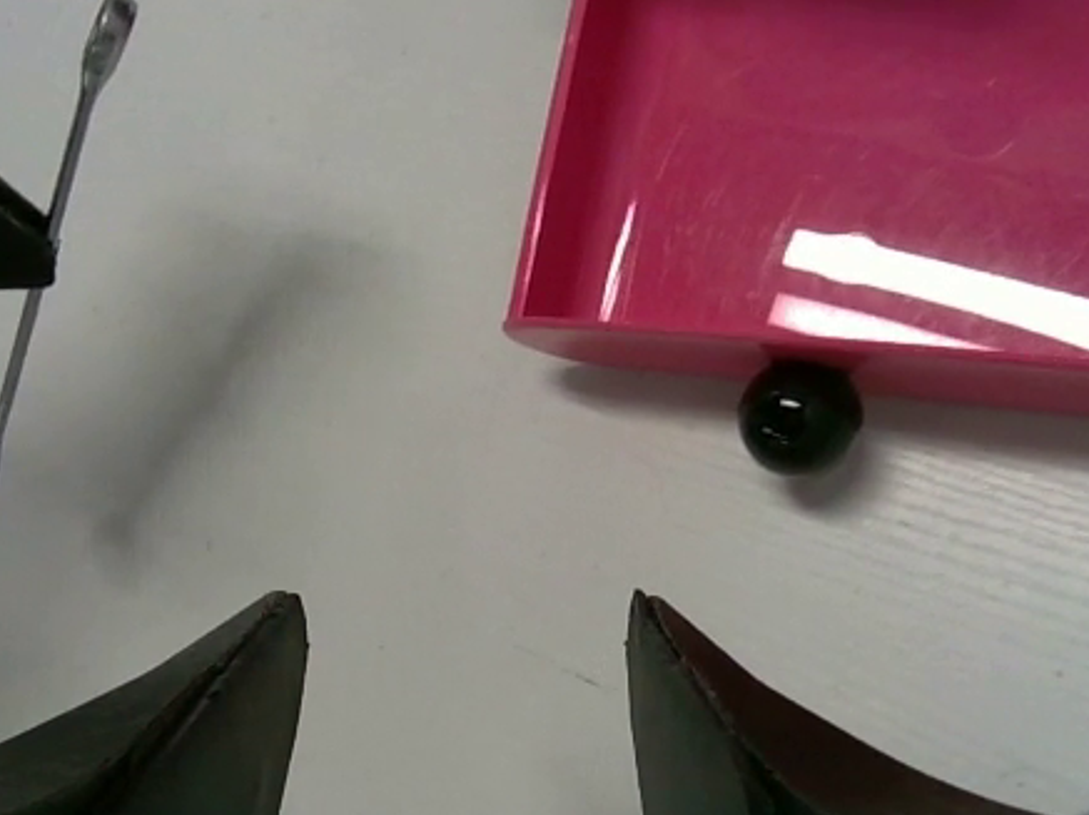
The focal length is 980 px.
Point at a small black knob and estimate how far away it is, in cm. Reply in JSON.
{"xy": [801, 414], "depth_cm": 23.7}
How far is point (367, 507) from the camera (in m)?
0.344
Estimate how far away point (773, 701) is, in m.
0.102
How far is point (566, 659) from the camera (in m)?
0.294
